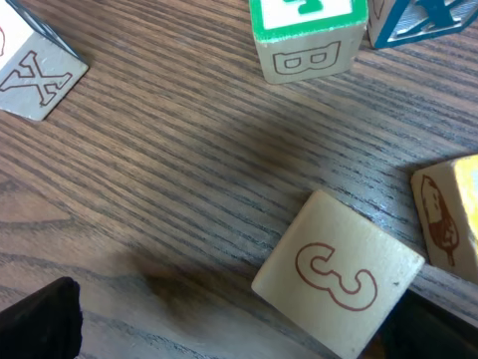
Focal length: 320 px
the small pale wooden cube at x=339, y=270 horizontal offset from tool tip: right 25 mm
